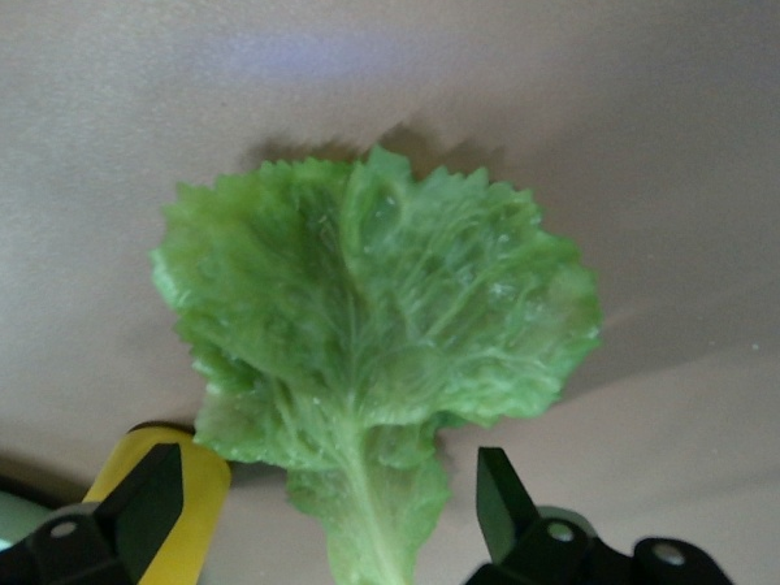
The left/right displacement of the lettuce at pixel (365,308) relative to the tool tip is 0.4 in right.
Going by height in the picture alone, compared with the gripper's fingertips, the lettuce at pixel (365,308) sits higher.
